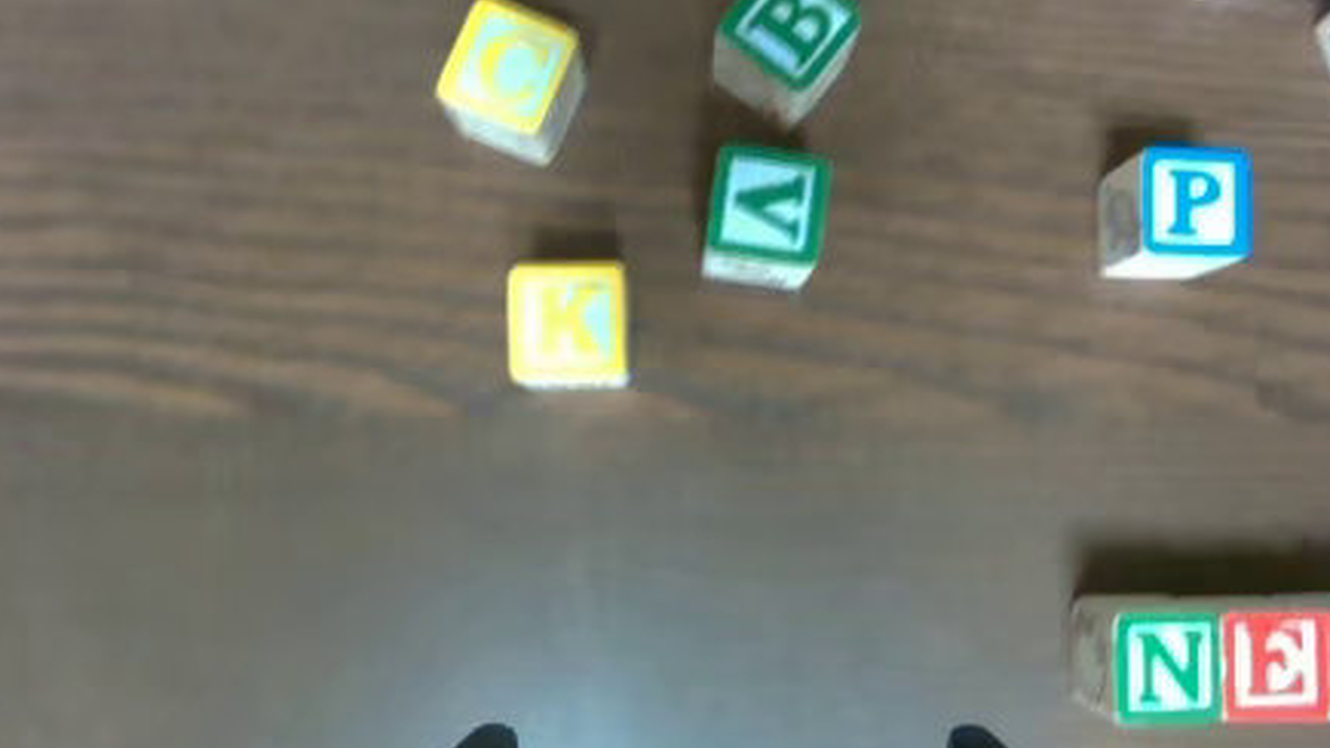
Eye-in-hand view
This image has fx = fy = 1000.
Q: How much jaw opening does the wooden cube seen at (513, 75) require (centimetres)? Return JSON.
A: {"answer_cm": 3.7}
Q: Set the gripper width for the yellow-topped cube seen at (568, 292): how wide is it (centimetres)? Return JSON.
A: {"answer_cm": 3.1}
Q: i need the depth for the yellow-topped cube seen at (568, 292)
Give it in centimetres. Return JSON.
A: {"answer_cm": 26.3}
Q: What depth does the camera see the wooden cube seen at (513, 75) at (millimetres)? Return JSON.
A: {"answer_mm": 266}
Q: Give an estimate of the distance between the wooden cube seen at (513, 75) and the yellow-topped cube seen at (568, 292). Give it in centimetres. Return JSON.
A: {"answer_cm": 6.1}
